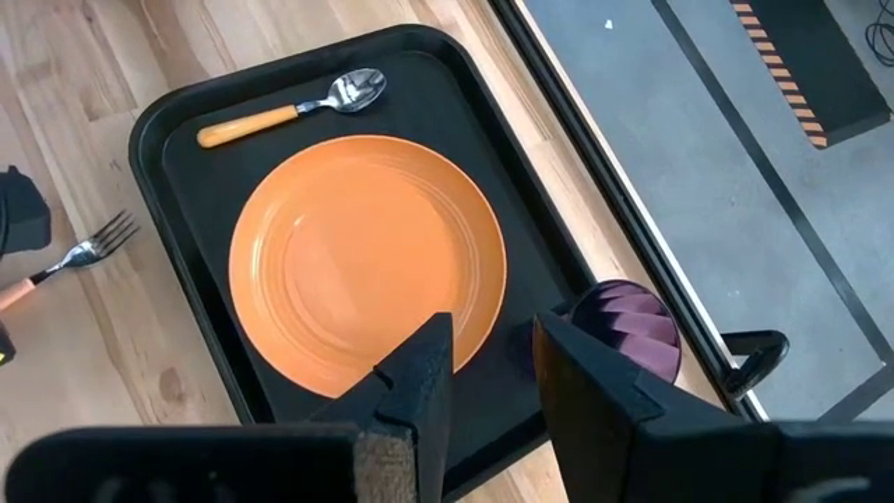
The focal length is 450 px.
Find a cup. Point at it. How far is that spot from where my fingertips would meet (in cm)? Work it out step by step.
Where the fingertips would meet: pixel (500, 329), depth ~ 10.9 cm
Cup: pixel (632, 324), depth ~ 34.1 cm
Ahead = object depth - fingertip depth = 34.1 - 10.9 = 23.2 cm
Right of the fingertips ~ 12.2 cm
Down from the fingertips ~ 3.6 cm
Distance = sqrt(ahead**2 + right**2 + down**2) = sqrt(23.2**2 + 12.2**2 + 3.6**2) = 26.5 cm
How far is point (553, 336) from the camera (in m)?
0.091
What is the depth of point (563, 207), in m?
0.513
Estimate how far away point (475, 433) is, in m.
0.430
